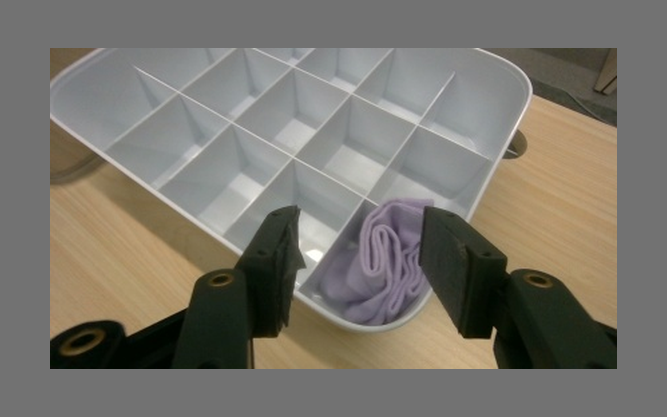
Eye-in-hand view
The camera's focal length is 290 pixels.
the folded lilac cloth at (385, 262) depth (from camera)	17.0cm
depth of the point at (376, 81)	27.6cm
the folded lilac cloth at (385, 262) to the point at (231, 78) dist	23.6cm
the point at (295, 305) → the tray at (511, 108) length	22.7cm
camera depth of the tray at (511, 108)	22.7cm
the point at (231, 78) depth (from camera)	28.5cm
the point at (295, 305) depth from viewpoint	22.1cm
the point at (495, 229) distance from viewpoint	24.8cm
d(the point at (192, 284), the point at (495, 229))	25.4cm
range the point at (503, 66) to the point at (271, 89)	19.0cm
